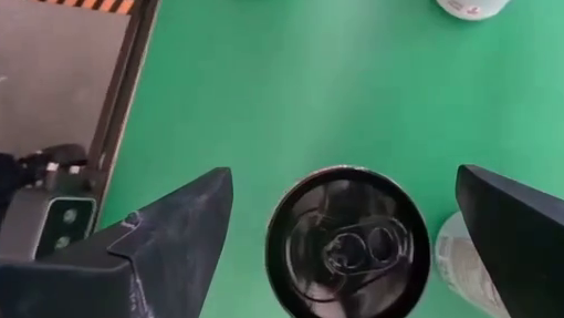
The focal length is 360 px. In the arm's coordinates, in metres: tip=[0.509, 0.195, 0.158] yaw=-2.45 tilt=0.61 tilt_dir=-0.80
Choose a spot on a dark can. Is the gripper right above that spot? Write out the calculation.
Dark can: at (350, 243)
Spot straight below the gripper: (354, 189)
Offset right in the picture ≈ -0.001 m
Offset up in the picture ≈ -0.017 m
Picture right, in the arm's axes = (cos(yaw), sin(yaw)) = (cos(-2.45), sin(-2.45)) = (-0.770, -0.638)
Picture up, in the arm's axes = (-sin(yaw), cos(yaw)) = (0.638, -0.770)
Move = offset right · picture right + offset up · picture up = -0.001 · (-0.770, -0.638) + (-0.017) · (0.638, -0.770) = (-0.010, 0.014) m
Goal = tip + move = (0.509, 0.195) + (-0.010, 0.014) = (0.499, 0.209) m
Distance to move = √((-0.010)² + 0.014²) = 0.017 m
Lined up (within 0.02 m)? 0.017 < 0.02, so yes
